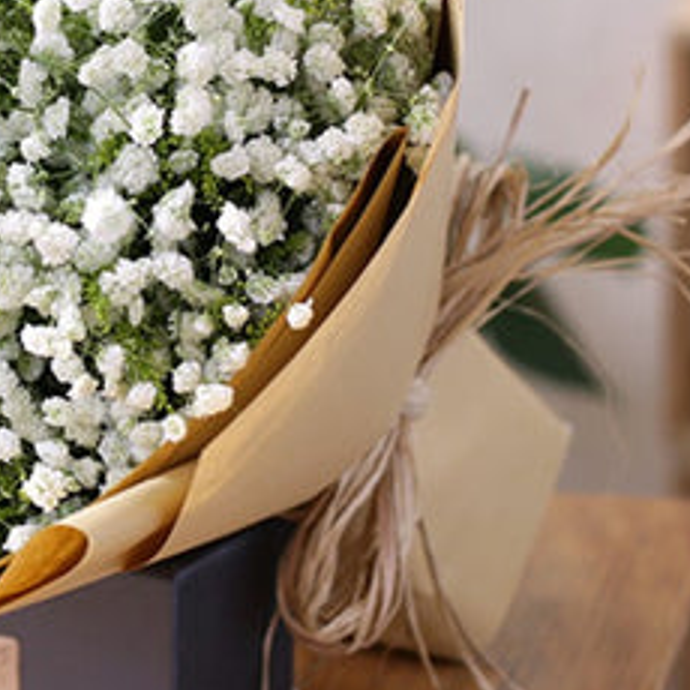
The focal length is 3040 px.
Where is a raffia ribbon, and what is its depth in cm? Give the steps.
Position in the image: (472, 286)
Edges: (334, 646), (628, 118)
Apparent span = √((628 − 334)² + (646 − 118)²) = 604 px
Actual span ≈ 24.5 cm
Depth = focal length × actual span / apparent span = 3040 × 24.5 / 604 = 123.3 cm
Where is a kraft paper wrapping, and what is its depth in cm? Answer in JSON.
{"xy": [343, 283], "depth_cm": 111.9}
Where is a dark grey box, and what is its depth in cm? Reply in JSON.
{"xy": [79, 682], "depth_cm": 121.0}
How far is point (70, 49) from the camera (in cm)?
114.1
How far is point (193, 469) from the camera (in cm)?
112.2
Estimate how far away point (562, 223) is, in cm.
122.8
